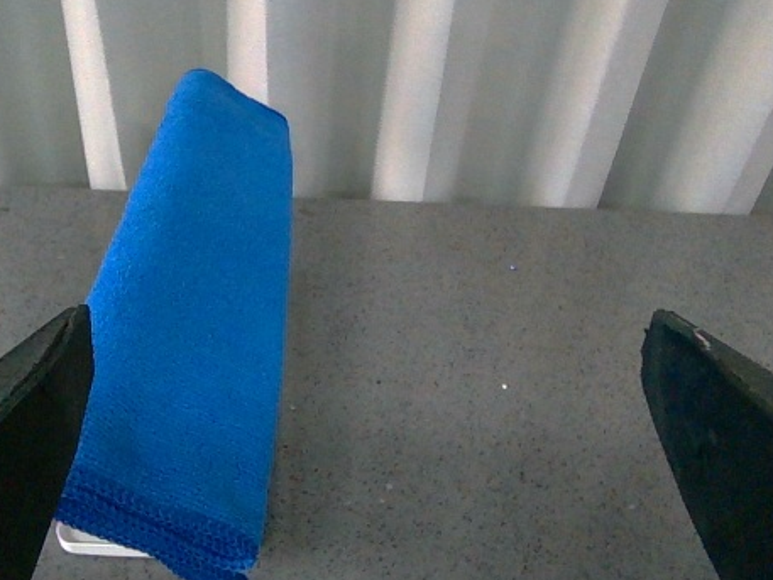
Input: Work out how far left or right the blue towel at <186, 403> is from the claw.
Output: Left 5.3 centimetres
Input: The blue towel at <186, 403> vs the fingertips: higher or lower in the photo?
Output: Lower
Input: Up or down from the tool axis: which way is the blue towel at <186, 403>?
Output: Down
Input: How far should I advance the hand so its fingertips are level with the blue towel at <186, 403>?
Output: 11.2 centimetres
